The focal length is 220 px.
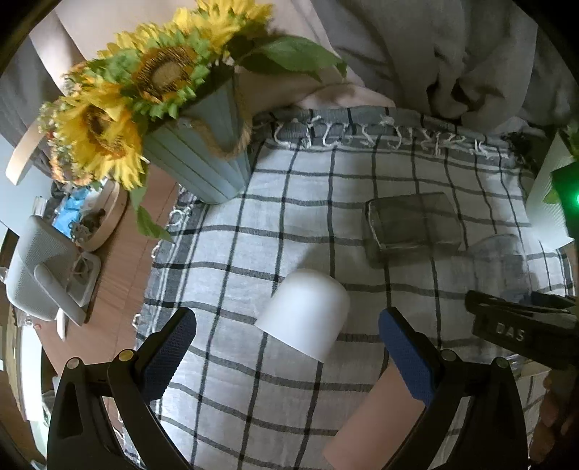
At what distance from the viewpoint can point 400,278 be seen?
21.4cm

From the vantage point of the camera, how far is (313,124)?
312mm

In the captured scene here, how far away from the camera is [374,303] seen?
0.685 ft

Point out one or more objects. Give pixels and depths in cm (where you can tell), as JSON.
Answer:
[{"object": "pink cup", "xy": [373, 423], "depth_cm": 11.4}, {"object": "white cup", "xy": [304, 318], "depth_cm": 15.8}, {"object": "cloth", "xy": [326, 188], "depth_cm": 28.6}, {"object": "clear rectangular box", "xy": [413, 224]}]

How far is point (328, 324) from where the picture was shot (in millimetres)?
162

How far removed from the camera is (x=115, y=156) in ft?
0.425

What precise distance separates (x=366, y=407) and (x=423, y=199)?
0.655ft

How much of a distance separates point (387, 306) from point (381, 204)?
10.3 cm

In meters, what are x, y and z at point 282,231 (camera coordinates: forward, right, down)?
(0.269, -0.005, -0.018)

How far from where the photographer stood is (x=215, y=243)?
0.281 metres

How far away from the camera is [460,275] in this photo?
0.197m

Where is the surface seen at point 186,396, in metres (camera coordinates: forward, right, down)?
(0.194, -0.116, 0.175)

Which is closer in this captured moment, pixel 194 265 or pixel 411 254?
pixel 411 254

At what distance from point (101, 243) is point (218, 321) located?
341 millimetres

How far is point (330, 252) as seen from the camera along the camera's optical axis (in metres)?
0.245

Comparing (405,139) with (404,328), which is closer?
(404,328)

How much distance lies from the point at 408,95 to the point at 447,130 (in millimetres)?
87
